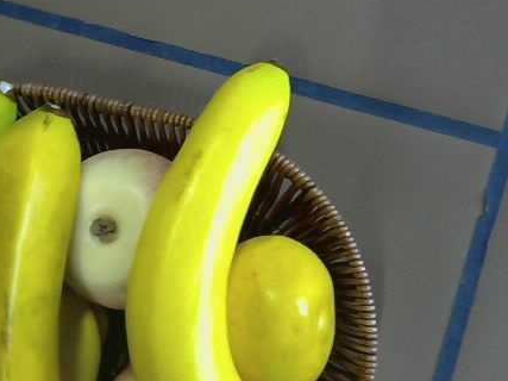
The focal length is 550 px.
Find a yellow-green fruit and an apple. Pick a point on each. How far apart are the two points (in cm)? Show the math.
Yellow-green fruit: pixel (281, 304), depth ≈ 24.8 cm
Apple: pixel (120, 177), depth ≈ 26.4 cm
Gap across the image ≈ 9.6 cm
Depth gap = 26.4 - 24.8 = 1.6 cm
Straight-line distance = sqrt(gap across the image^2 + depth gap^2) = sqrt(9.6^2 + 1.6^2) = 9.7 cm
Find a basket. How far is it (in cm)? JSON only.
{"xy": [289, 205], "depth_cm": 30.2}
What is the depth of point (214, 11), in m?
0.34
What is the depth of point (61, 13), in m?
0.35
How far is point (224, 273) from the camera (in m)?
0.24
